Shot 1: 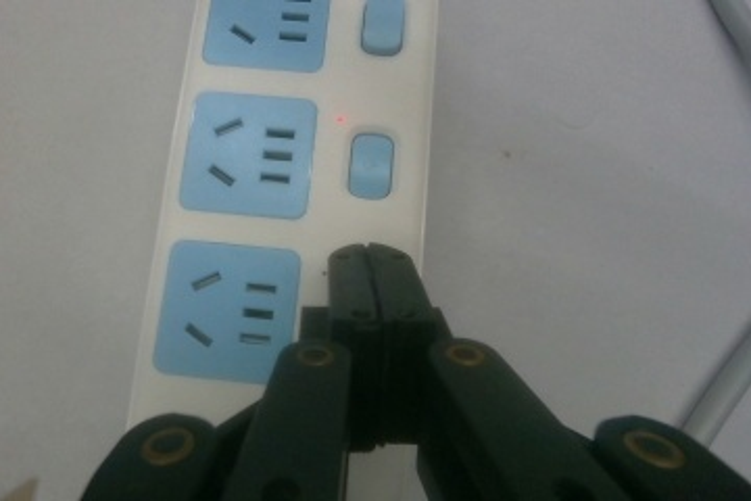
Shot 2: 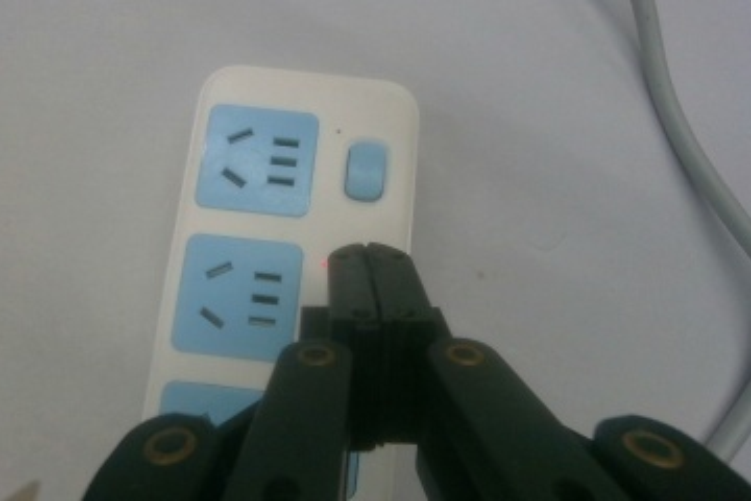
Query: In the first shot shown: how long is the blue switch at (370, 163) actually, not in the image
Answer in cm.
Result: 1.8cm
